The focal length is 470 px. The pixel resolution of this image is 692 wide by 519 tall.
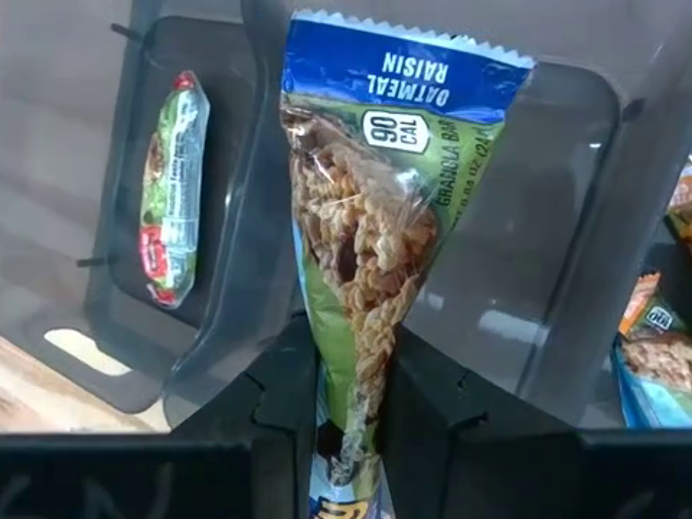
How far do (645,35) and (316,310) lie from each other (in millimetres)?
181

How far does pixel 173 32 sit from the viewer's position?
0.262m

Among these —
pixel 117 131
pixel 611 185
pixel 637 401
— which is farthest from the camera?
pixel 117 131

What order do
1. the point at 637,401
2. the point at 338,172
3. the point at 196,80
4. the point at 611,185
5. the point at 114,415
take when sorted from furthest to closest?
the point at 114,415 → the point at 196,80 → the point at 611,185 → the point at 637,401 → the point at 338,172

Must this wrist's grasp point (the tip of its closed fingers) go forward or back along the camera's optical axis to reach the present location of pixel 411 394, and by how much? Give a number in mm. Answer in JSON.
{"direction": "back", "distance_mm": 33}

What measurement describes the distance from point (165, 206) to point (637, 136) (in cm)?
21.6

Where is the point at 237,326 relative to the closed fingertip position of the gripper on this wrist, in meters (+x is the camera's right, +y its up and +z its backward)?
(-0.053, -0.014, -0.112)

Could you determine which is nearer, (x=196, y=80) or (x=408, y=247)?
(x=408, y=247)

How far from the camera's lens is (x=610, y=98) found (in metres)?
0.188

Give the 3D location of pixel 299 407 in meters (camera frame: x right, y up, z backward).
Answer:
(-0.007, -0.020, -0.064)

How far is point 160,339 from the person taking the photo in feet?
0.945

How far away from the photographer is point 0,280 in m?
0.239

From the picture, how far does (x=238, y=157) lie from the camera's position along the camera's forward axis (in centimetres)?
24.7

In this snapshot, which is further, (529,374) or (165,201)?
(165,201)

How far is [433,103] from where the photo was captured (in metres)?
0.078

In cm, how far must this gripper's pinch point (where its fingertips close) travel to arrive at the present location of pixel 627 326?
11.0

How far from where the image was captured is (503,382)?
8.34 inches

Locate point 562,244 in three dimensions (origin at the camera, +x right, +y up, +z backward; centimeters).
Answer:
(8.7, 0.6, -19.8)

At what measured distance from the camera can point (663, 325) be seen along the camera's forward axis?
0.547 feet

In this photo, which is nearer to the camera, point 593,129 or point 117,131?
point 593,129

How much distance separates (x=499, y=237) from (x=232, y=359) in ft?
0.447

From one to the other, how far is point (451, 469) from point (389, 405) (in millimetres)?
25

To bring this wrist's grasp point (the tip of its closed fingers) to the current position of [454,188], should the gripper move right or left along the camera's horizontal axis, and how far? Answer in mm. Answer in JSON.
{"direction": "right", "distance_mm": 17}

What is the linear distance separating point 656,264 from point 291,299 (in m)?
0.156

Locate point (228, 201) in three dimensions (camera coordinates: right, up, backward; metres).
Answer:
(-0.064, 0.032, -0.251)

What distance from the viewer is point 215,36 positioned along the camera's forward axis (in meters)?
0.252

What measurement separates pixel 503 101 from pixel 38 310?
27.1cm
